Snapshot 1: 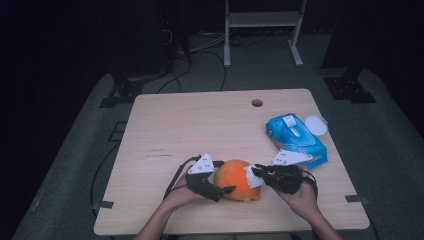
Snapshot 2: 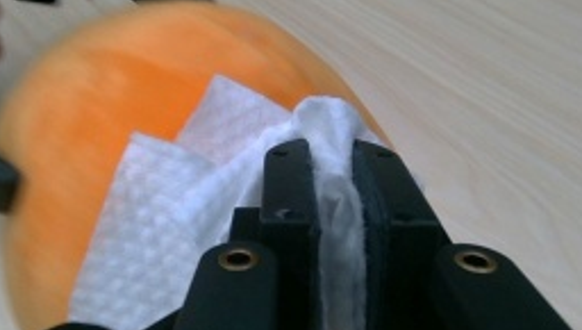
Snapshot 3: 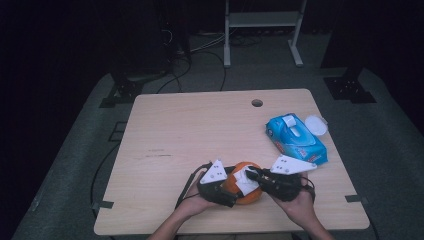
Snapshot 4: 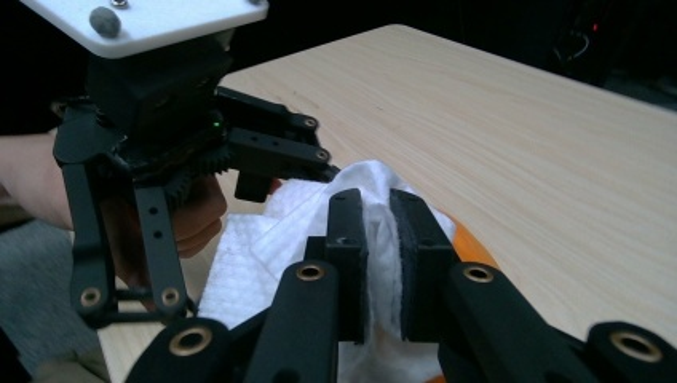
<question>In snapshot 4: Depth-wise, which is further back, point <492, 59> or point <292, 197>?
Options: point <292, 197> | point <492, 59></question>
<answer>point <492, 59></answer>
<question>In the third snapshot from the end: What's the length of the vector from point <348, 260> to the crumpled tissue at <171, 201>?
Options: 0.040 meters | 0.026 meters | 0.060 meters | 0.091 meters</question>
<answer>0.040 meters</answer>
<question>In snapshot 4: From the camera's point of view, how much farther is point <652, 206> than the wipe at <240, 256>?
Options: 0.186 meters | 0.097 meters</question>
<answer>0.186 meters</answer>
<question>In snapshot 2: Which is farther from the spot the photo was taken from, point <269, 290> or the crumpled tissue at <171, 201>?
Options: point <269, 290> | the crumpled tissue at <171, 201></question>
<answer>the crumpled tissue at <171, 201></answer>
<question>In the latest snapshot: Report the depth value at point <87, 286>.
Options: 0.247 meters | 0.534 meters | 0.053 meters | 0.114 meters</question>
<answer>0.114 meters</answer>
